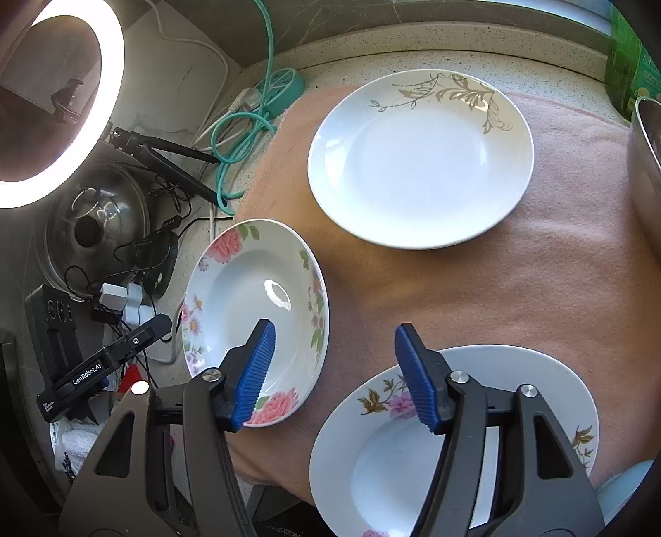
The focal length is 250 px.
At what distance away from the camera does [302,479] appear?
167mm

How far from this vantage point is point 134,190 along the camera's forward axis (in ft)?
1.36

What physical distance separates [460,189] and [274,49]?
17.54 inches

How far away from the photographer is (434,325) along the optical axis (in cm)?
15.5

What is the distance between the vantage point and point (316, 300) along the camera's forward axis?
17.0cm

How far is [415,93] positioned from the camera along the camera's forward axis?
0.634 ft

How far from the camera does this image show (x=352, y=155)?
0.21 meters

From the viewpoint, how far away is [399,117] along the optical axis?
0.20 m

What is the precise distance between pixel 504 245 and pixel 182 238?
458mm

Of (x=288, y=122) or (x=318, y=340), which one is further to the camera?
(x=288, y=122)

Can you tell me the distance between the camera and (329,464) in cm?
13.8

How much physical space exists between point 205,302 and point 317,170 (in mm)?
172

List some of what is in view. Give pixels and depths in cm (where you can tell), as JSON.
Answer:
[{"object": "pot lid", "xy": [95, 223]}, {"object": "pale blue bowl", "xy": [624, 492]}, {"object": "pink cloth", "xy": [475, 289], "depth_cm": 14.6}]

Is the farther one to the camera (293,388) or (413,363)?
(293,388)

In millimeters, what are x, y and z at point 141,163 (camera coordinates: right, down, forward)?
(-265, -140, 263)

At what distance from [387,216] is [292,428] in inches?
7.53

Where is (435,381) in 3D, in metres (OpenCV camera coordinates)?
(0.035, 0.039, 0.072)

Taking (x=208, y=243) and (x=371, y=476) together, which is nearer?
(x=371, y=476)
